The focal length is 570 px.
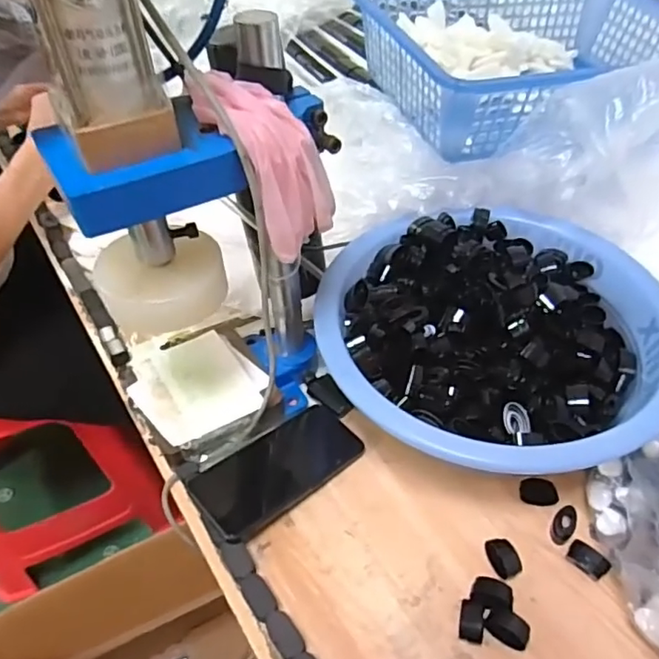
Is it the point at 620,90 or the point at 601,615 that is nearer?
the point at 601,615

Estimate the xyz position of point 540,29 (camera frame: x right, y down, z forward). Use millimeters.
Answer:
(305, -431, 835)

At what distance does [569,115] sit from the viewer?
55.6 cm

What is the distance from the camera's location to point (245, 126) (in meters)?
0.390

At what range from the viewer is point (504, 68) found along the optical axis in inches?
29.40

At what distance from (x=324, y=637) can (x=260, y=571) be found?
0.256ft

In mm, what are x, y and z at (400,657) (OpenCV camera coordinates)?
(56, 259, 425)

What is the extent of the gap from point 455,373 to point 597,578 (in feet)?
0.705

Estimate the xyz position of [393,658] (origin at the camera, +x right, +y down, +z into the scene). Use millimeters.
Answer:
(50, 259, 425)

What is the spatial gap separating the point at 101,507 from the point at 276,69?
0.968 meters

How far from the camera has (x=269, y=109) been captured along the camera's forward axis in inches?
15.74

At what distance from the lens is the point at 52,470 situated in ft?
4.654

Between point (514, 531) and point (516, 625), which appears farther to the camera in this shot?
point (514, 531)

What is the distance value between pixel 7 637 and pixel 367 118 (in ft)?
2.814

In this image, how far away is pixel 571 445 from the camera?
468 millimetres

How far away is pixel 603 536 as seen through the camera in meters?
0.469

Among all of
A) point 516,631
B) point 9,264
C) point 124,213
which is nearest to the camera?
point 124,213

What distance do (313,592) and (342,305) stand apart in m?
0.266

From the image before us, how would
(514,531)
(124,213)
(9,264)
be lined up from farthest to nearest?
1. (9,264)
2. (514,531)
3. (124,213)

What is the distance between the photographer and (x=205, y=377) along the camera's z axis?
0.592 meters

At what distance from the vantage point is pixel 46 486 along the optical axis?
54.69 inches

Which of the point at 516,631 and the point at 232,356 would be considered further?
the point at 232,356

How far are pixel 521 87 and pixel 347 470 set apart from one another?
0.418 meters
